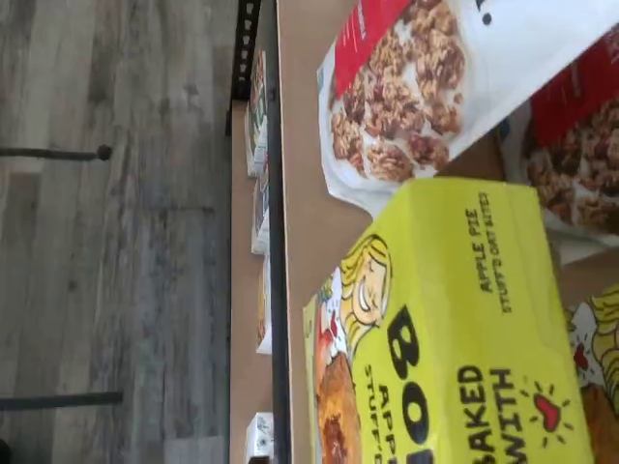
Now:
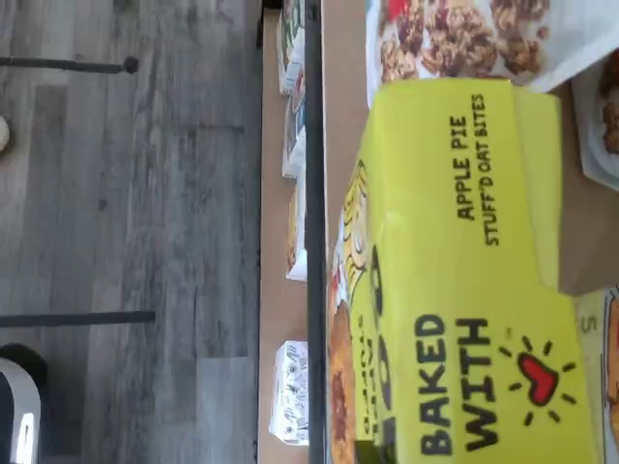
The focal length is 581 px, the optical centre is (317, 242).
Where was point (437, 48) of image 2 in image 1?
[376, 116]
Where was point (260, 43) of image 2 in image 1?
[229, 130]
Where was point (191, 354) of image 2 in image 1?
[160, 435]
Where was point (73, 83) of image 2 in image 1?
[48, 170]
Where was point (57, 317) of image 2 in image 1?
[22, 401]
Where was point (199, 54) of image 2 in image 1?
[171, 142]
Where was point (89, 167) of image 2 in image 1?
[60, 249]
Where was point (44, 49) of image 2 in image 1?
[21, 139]
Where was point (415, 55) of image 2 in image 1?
[359, 124]
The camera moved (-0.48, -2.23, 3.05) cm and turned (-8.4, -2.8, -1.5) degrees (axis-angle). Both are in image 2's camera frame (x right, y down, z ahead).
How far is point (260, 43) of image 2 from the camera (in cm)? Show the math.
Match in image 1: (229, 130)
Lens distortion: small
With the camera's turn undone = (229, 130) rotated by (8.4, 2.8, 1.5) degrees = (259, 37)
Disparity in y = 37 - 43 = -6 px, too small to triangulate
Depth by eye ≈ 112.0 cm
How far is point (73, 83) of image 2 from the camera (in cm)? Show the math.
Match in image 1: (48, 170)
Lens distortion: small
With the camera's turn undone = (48, 170) rotated by (8.4, 2.8, 1.5) degrees = (77, 77)
Disparity in y = 77 - 83 = -6 px, too small to triangulate
Depth by eye ≈ 107.8 cm
